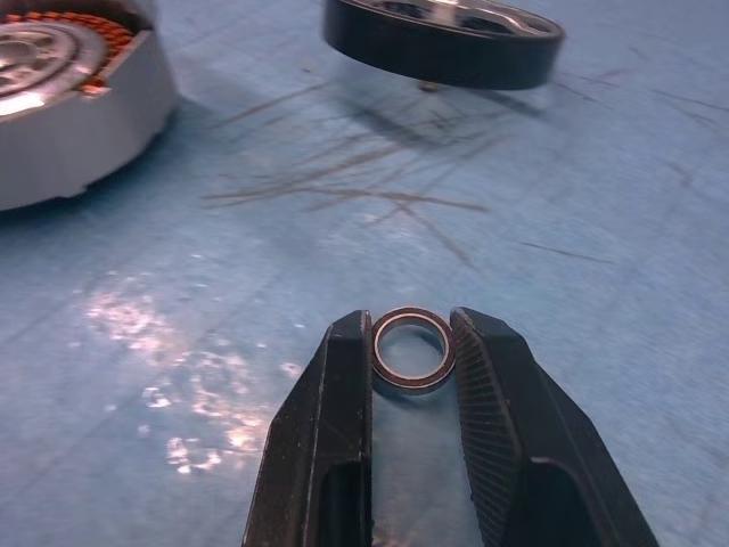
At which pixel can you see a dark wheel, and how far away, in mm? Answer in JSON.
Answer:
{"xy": [443, 42], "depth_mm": 130}

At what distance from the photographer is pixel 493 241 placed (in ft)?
0.430

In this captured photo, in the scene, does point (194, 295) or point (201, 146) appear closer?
point (194, 295)

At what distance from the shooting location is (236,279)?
4.82 inches

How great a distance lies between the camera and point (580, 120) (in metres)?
0.166

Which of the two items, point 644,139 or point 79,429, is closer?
point 79,429

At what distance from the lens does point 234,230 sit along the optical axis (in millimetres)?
133

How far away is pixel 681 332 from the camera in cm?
11.4

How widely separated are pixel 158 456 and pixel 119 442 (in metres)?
0.010

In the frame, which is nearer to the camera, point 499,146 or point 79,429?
point 79,429

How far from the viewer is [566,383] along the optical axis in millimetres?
106

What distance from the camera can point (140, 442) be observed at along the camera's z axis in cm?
9.9

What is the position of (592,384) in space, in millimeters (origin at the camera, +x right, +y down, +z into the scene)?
(55, 25, 106)

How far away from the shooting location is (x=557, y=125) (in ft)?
0.536

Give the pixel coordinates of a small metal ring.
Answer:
(412, 352)

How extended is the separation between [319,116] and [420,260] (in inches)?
2.92

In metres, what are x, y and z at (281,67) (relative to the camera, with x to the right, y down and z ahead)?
(-0.032, -0.087, 0.185)

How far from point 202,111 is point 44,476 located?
0.128 m

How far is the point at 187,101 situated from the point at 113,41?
34 millimetres
